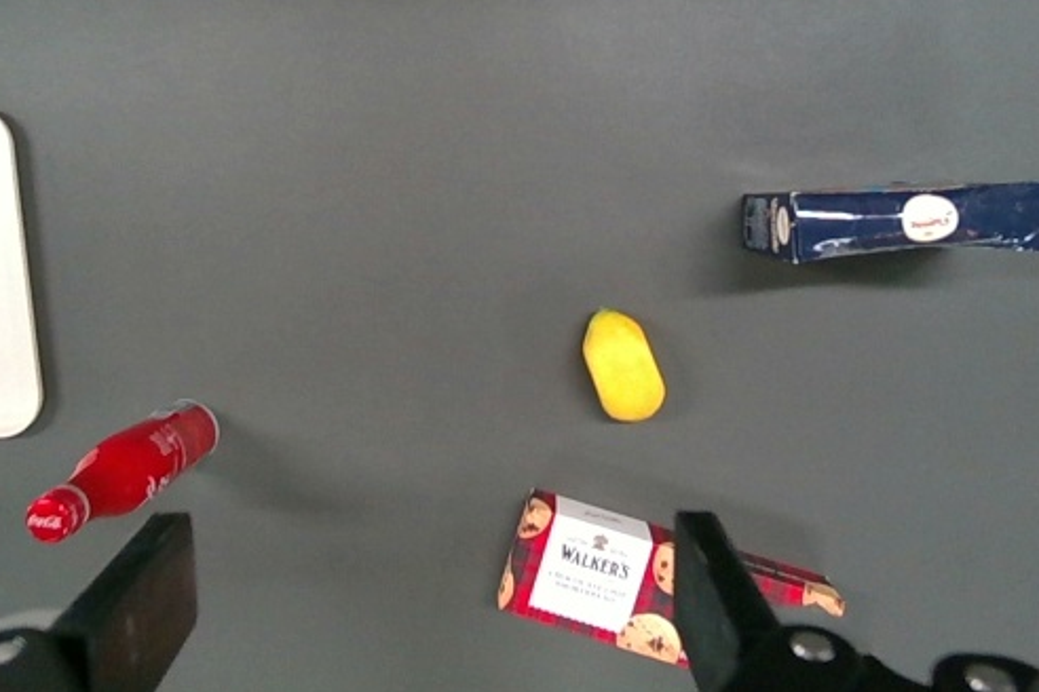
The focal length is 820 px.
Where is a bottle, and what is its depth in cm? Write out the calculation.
Position in the image: (136, 463)
Edges: (100, 443), (143, 503)
Size in the image = sqrt((143 - 100)^2 + (503 - 443)^2) = 74 px
Real size: about 4.8 cm
Distance from the camera = focal length * real size / size in the image = 820 * 4.8 / 74 = 53.2 cm
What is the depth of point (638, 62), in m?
0.603
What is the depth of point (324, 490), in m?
0.634
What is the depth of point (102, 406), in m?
0.640
